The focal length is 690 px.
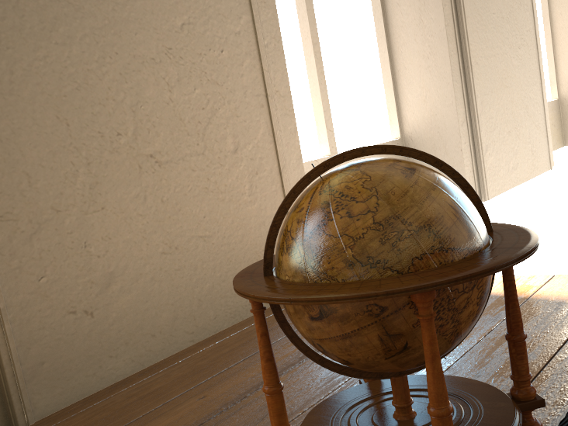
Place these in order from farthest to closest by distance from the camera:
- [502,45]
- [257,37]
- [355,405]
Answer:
[502,45]
[257,37]
[355,405]

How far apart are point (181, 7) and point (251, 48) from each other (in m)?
0.88

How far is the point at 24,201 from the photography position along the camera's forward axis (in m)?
4.48

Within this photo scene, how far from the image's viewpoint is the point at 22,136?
14.8 ft

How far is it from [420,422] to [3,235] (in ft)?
9.40

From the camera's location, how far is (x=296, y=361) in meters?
4.72

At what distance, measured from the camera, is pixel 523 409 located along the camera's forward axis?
3.03m

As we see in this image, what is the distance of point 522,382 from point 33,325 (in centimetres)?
305

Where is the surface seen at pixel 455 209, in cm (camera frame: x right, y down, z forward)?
(66, -1, 265)

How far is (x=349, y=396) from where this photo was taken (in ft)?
11.0

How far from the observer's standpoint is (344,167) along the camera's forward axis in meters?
2.84

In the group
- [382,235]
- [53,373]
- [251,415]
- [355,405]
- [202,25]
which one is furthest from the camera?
[202,25]

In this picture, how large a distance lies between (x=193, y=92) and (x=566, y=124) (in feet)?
43.6

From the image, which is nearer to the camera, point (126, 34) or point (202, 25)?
point (126, 34)

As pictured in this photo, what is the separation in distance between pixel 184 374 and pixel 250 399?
85 cm

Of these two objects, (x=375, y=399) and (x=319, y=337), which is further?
(x=375, y=399)

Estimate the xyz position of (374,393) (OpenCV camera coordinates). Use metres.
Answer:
(0.44, 0.88, 3.33)

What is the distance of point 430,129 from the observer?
10.3 m

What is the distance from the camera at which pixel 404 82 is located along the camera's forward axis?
10.4 meters

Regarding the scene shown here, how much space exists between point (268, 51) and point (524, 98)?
6.74m

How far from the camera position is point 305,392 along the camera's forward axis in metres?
4.13

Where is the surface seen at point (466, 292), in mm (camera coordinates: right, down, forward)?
(690, 299, 2598)

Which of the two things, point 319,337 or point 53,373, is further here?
point 53,373
